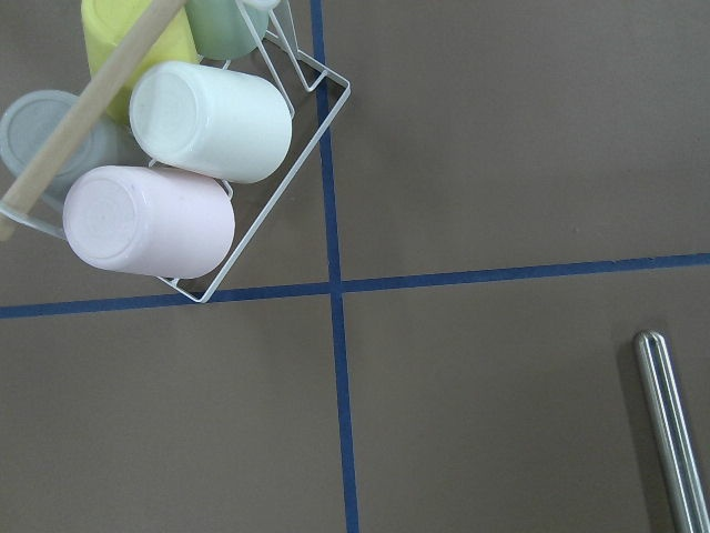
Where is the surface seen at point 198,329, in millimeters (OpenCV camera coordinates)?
(-132, 50, 433)

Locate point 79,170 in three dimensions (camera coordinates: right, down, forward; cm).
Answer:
(-15.8, -5.7, 29.5)

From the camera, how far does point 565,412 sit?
41.8 cm

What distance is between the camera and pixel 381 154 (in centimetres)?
44.9

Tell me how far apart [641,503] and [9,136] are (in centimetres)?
50.9

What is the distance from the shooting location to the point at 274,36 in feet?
1.48

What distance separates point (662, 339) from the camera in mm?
407

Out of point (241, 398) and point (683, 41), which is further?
point (683, 41)

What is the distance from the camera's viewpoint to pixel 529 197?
17.38 inches

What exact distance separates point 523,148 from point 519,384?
0.20m

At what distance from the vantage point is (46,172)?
27.6 centimetres

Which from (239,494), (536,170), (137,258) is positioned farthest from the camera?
(536,170)

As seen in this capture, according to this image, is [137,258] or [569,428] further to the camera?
[569,428]

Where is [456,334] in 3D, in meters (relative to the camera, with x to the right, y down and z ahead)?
(0.084, 0.054, 0.428)

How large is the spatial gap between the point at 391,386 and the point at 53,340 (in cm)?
28.6

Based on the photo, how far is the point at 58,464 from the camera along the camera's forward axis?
421 mm

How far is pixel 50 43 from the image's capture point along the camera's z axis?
469 millimetres

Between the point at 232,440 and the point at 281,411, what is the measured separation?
4.6 centimetres

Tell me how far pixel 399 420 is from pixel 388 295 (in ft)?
0.33

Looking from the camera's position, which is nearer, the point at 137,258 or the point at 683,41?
the point at 137,258

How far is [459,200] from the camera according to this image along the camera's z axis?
0.44m

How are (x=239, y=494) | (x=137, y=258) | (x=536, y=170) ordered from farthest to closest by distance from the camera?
(x=536, y=170) > (x=239, y=494) > (x=137, y=258)

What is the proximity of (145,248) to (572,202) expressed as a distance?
34.2 cm
